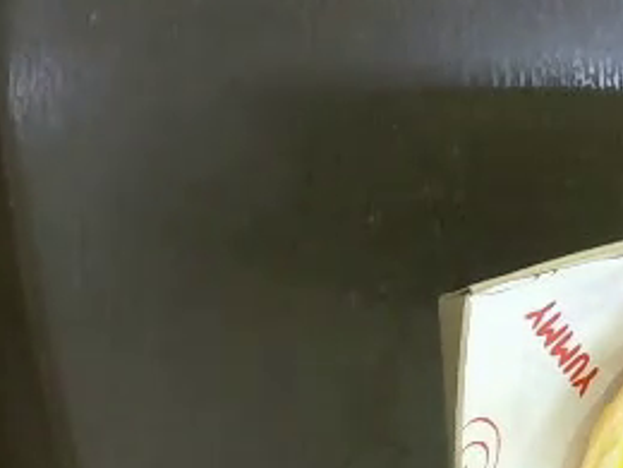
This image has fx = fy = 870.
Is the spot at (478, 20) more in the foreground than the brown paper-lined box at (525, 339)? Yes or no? No.
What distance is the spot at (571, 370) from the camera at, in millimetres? 149 mm.
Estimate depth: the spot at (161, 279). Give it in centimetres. 27.5 cm.
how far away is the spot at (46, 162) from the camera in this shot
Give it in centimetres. 26.6 cm.
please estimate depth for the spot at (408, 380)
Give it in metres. 0.280 m.
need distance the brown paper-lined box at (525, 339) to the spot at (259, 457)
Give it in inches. 6.5 in.
